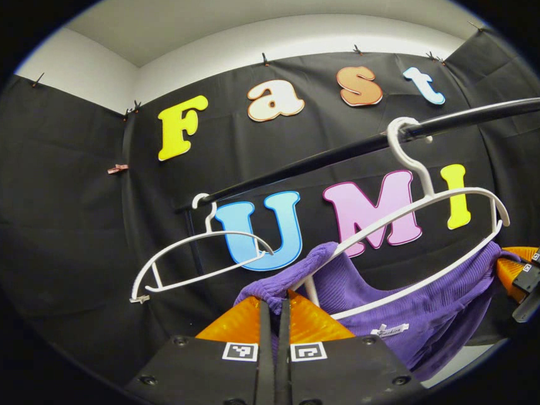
Query: In terms of distance to the camera, which is greater: the surface at [333, 280] or the black rail at [351, 149]?
Result: the black rail at [351, 149]
Query: Camera-to-surface at [310, 114] range?
Result: approx. 72.2 cm
Query: camera to the surface at [148, 94] distance pls
Result: approx. 121.4 cm
